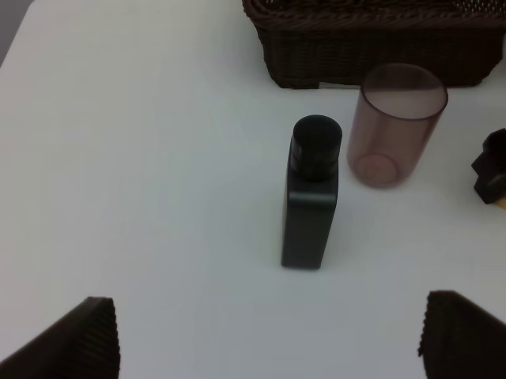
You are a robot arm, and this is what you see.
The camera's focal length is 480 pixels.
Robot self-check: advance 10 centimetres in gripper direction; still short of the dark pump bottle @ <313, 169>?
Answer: Yes.
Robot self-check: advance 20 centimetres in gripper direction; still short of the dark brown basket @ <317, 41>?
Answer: Yes.
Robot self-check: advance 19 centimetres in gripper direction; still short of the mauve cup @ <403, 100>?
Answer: Yes.
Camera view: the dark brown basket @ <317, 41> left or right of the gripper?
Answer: Right.
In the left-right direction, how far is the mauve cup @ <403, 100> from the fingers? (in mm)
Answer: Right 120 millimetres.
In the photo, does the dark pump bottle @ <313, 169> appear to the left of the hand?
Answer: No.
